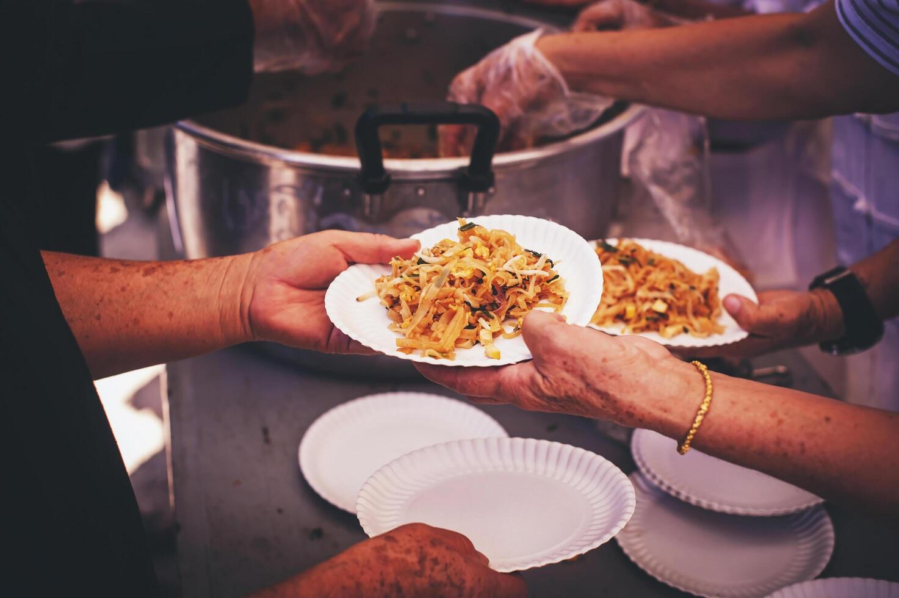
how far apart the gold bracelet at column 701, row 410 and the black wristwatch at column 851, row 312 About 13.0 in, straight-line.
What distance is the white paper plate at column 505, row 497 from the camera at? Roughly 30.9 in.
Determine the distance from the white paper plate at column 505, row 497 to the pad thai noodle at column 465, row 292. About 6.7 in apart.
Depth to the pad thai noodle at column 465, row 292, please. The pad thai noodle at column 465, row 292 sits about 32.3 in away.
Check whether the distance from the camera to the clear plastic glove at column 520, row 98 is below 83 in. Yes.
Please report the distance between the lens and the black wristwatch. About 38.6 in.
